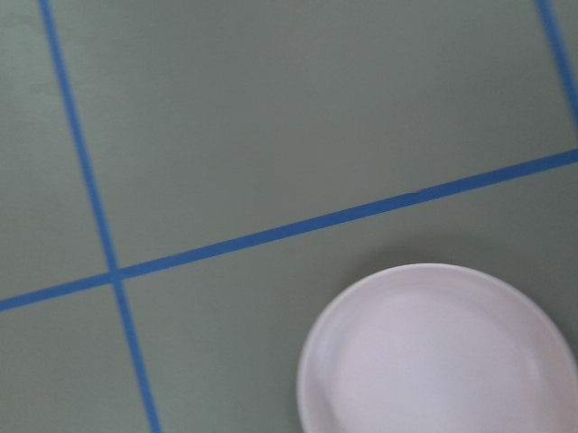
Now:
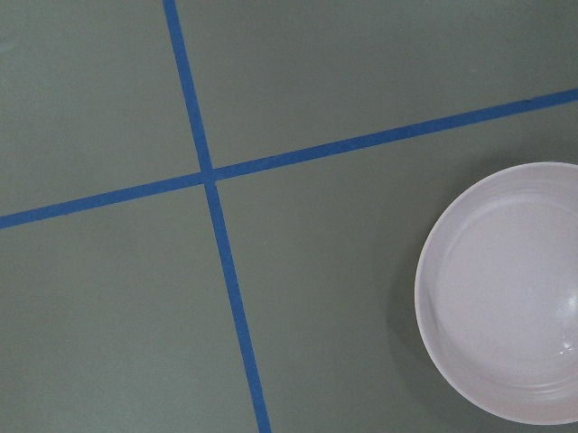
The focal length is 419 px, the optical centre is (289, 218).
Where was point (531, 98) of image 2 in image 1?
[416, 191]
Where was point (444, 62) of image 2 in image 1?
[326, 160]
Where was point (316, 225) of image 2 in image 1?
[214, 322]
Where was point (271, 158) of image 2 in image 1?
[170, 259]
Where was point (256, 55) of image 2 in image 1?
[153, 164]
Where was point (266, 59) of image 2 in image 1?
[161, 167]
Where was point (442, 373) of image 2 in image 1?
out of view
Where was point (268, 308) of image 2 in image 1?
[174, 400]
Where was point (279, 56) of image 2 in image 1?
[172, 164]
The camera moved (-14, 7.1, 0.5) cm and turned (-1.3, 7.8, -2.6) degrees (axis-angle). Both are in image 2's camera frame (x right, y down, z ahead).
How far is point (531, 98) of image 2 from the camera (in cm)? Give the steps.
In image 1: (416, 191)
Lens distortion: small
Corrected for the turn = (416, 191) rotated by (1.3, -7.8, 2.6) degrees = (357, 187)
Disparity in x = 357 - 531 = -174 px
Pixels from centre = 357 - 289 = 68 px
Depth = (focal length * move right - pixels from centre * move ahead) / disparity = (419 * (-14) - 68 * 0.5) / (-174) = (-5866 - 34) / (-174) = -5900 / (-174) = 33.9 cm
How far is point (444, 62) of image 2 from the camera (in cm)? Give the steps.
In image 1: (326, 160)
Lens distortion: small
Corrected for the turn = (326, 160) rotated by (1.3, -7.8, 2.6) degrees = (272, 151)
Disparity in x = 272 - 444 = -172 px
Pixels from centre = 272 - 289 = -17 px
Depth = (focal length * move right - pixels from centre * move ahead) / disparity = (419 * (-14) - (-17) * 0.5) / (-172) = (-5866 - (-8.5)) / (-172) = -5857.5 / (-172) = 34.1 cm
